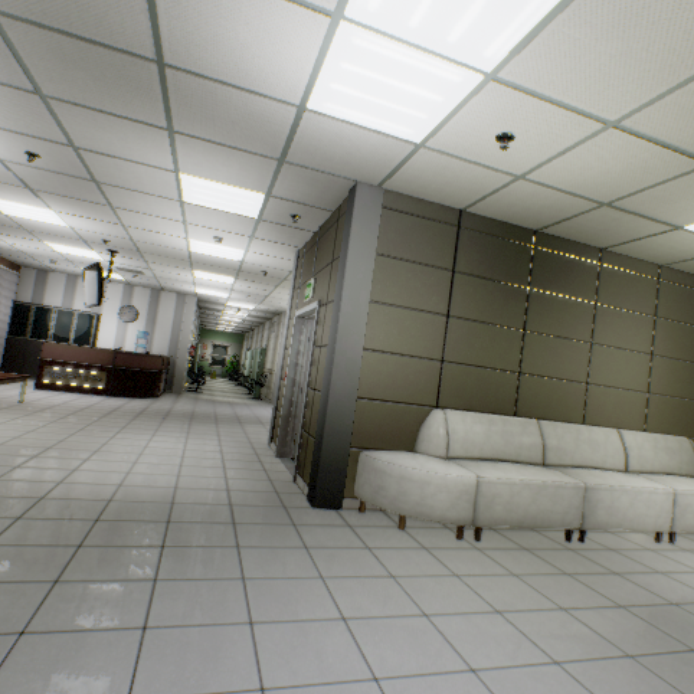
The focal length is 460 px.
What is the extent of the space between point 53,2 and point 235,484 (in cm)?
420

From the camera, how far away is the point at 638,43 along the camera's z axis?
2.42 m

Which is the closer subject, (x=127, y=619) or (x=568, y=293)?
(x=127, y=619)

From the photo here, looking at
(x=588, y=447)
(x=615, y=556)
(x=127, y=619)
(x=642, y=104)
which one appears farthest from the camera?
(x=588, y=447)

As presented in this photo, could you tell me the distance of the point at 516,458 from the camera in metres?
4.88

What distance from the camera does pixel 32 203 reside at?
725cm

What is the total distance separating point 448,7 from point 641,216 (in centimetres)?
330

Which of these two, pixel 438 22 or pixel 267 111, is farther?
pixel 267 111

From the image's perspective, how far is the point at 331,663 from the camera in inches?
83.6

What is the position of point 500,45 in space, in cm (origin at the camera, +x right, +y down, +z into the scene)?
(88, -172, 259)

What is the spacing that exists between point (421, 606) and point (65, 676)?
1.82m

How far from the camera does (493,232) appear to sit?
517 centimetres

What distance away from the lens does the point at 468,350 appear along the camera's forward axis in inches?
199

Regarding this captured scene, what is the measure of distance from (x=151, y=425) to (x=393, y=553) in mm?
6052

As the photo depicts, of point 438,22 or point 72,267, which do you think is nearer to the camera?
point 438,22

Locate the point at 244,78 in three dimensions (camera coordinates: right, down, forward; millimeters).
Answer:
(-713, -1888, 3275)

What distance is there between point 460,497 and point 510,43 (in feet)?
11.1

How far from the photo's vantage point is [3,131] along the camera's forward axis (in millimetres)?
4774

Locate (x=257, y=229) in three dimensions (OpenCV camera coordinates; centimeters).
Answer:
(-132, -175, 692)

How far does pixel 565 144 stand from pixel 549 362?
8.73 feet

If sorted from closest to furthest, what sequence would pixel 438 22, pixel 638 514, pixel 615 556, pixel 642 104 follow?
1. pixel 438 22
2. pixel 642 104
3. pixel 615 556
4. pixel 638 514

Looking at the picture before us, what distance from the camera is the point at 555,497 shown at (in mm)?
4290

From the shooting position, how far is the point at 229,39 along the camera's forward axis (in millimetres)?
2902
